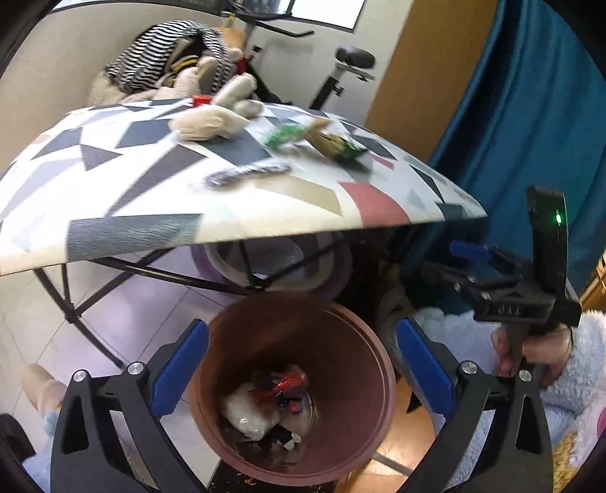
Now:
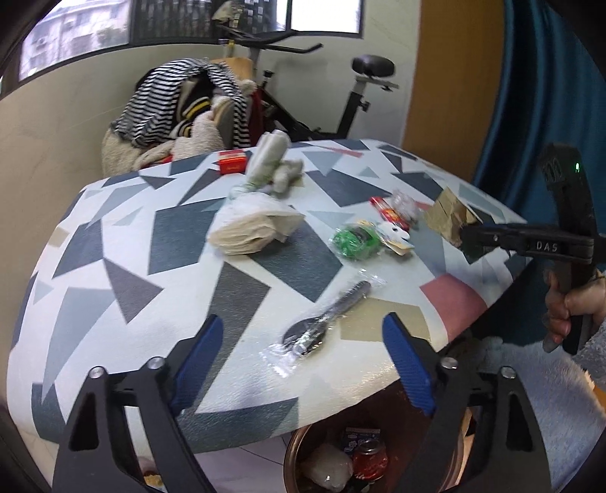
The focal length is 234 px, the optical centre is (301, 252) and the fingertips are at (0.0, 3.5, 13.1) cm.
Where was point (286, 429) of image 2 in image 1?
[185, 240]
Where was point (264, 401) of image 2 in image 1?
[171, 213]
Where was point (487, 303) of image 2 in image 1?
[410, 218]
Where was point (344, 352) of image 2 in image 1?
[254, 195]
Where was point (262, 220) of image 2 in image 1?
[214, 114]
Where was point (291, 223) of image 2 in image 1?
[236, 124]
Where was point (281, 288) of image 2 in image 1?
[216, 158]
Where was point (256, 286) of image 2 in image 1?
[197, 156]
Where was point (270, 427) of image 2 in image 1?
[169, 235]
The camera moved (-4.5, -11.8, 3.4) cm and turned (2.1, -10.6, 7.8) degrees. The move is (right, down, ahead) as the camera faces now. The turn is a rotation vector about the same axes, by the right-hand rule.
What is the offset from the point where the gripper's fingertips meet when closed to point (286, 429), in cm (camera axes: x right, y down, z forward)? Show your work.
Same point in image 1: (185, 240)
Lens distortion: too large to triangulate
Depth ≈ 13.0 cm
Right of the camera ≈ -1.0 cm
Down from the camera ≈ 12.6 cm
From the fingertips = (right, down, depth) - fingertips = (-1.0, 12.6, 13.0) - (0.0, 3.5, 13.1) = (-1.0, 9.1, -0.1) cm
Would closing now pinch that exact spot? no
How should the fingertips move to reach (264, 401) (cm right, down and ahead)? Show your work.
Same point in image 1: (171, 213)
Lens distortion: too large to triangulate
Depth ≈ 13.9 cm
Right of the camera ≈ -2.6 cm
Down from the camera ≈ 10.5 cm
From the fingertips = (right, down, depth) - fingertips = (-2.6, 10.5, 13.9) - (0.0, 3.5, 13.1) = (-2.6, 7.0, 0.8) cm
Would closing now pinch that exact spot? no
